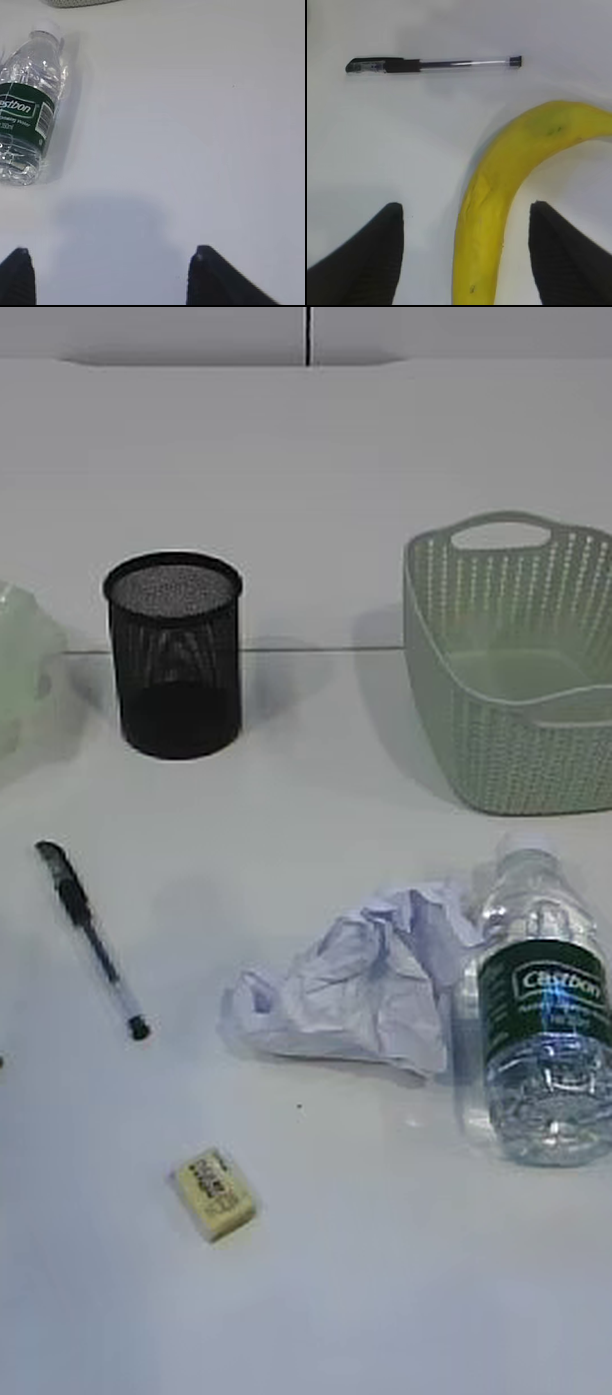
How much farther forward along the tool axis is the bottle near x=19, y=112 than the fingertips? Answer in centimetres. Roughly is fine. about 25 cm
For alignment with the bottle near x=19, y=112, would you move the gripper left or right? left
